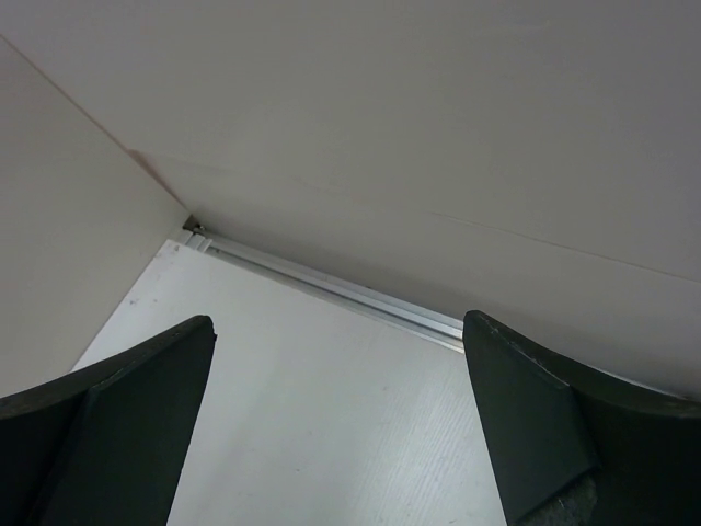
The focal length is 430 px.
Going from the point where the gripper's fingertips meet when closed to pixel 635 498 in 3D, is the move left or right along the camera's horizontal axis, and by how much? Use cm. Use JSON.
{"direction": "right", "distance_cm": 4.6}

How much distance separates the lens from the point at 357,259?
53.3 cm

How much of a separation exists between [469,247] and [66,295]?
1.740 ft

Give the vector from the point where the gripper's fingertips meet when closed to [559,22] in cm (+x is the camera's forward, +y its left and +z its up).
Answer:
(3.8, -9.6, 12.6)

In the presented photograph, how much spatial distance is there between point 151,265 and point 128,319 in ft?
0.296

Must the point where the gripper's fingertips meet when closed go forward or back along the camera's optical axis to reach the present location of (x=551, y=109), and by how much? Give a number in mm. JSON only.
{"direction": "forward", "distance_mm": 75}

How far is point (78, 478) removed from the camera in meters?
0.076

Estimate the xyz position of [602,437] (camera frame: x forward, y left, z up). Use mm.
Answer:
(66, -39, -27)

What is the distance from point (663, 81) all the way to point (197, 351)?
0.720 ft

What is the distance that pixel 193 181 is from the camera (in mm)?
575

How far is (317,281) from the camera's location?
566 mm

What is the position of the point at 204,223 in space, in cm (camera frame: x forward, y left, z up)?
(71.6, 24.6, 7.2)

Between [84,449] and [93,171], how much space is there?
58.7 cm

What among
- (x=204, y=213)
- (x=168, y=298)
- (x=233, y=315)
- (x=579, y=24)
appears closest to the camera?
(x=579, y=24)

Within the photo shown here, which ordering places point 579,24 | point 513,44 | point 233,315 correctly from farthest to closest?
point 233,315
point 513,44
point 579,24

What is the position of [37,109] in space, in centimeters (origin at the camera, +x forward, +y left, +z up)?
(49.3, 36.3, 18.1)

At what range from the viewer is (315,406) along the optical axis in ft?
1.535

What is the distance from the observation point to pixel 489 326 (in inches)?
4.87

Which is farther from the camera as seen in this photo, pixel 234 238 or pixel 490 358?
pixel 234 238

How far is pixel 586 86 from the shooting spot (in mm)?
205

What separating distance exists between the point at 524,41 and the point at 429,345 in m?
0.323

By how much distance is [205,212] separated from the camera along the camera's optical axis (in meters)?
0.666

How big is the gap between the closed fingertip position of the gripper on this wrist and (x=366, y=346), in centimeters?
34.4

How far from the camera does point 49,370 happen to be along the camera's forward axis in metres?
0.587

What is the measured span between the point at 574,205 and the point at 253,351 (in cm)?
39.2

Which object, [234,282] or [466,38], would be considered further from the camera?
[234,282]
